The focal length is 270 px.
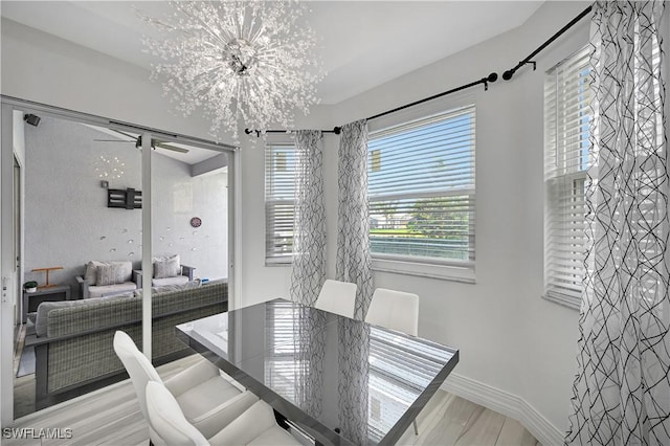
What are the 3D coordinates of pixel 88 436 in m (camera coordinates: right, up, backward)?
(-1.64, -1.42, -1.79)

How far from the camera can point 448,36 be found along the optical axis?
208cm

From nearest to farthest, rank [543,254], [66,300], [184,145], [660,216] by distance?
1. [660,216]
2. [543,254]
3. [66,300]
4. [184,145]

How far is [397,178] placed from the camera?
2711mm

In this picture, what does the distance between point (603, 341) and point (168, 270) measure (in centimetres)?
335

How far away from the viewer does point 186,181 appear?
301cm

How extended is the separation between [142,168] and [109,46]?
3.26 feet

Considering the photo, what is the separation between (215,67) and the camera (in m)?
1.68

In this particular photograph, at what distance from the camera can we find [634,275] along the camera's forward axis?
1.08 metres

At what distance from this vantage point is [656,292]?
1.03m

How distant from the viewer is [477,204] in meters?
2.17

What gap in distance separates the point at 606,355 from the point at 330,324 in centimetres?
138

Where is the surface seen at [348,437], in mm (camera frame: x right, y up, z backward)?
(40, -662, -832)

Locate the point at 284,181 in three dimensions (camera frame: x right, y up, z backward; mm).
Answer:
(-629, 512, -3328)

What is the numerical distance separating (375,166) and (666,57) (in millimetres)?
2049

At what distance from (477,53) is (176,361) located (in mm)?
3975

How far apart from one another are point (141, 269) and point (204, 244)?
28.3 inches

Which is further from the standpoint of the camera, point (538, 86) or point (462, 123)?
point (462, 123)

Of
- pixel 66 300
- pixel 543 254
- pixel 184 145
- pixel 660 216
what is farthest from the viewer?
pixel 184 145

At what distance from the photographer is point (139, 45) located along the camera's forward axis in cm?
221

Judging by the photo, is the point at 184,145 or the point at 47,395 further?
the point at 184,145

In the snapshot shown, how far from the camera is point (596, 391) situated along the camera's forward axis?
1174mm

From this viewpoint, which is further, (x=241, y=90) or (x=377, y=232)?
(x=377, y=232)
